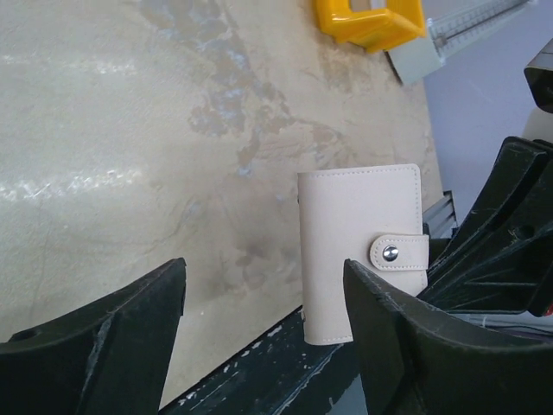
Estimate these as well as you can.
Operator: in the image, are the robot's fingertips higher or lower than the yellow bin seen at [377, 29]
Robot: lower
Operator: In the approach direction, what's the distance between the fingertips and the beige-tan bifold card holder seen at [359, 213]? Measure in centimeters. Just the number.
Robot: 4.7
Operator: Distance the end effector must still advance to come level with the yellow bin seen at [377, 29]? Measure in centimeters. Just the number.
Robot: 35.6
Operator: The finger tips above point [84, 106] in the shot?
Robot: no
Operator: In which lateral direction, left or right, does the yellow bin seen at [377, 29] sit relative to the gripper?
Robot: right
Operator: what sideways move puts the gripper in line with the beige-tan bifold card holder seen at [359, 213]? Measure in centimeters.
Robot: right 5.3
